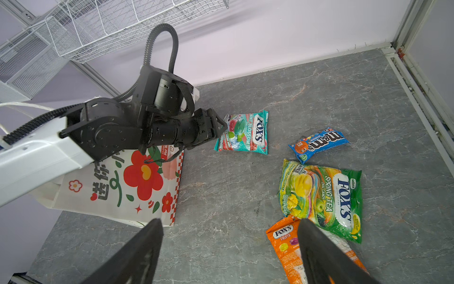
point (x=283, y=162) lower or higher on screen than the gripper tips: higher
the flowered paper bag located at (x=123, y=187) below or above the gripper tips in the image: above
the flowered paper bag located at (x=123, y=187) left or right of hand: left
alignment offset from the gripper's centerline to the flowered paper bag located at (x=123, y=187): 20 centimeters left, then 13 centimeters down
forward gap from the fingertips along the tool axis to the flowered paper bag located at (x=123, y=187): 18 centimeters
